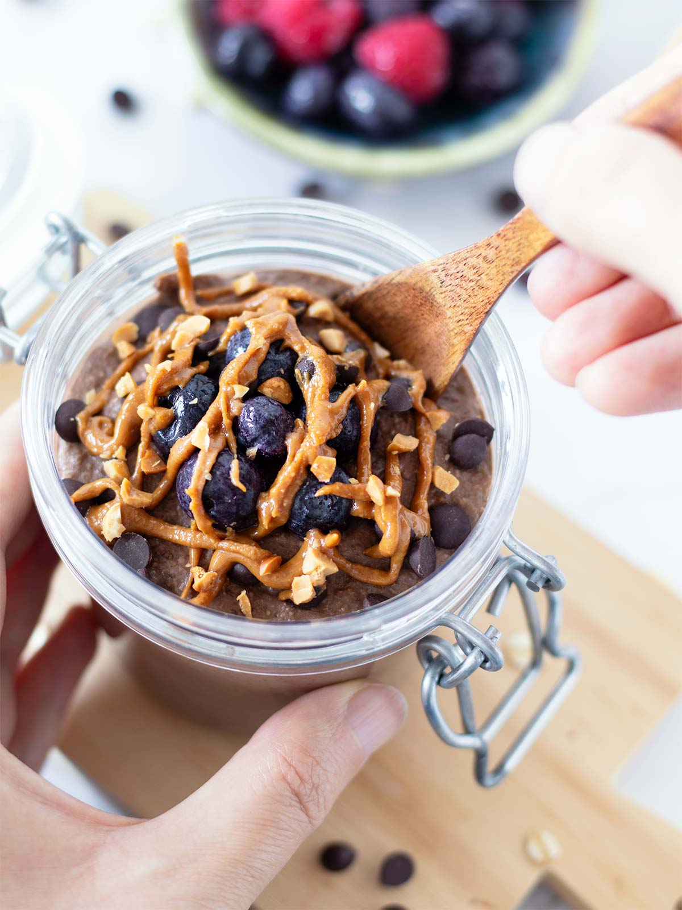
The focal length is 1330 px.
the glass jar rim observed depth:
22.4 centimetres.
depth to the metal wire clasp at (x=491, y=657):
23.6 centimetres.
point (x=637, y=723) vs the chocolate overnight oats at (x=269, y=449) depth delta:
8.7 centimetres.
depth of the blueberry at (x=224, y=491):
22.7 centimetres.
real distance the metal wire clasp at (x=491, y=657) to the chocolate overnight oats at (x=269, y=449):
5.4 centimetres.
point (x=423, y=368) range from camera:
25.9 centimetres.
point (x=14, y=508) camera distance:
27.4 centimetres.
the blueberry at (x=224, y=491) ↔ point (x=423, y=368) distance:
5.3 centimetres.
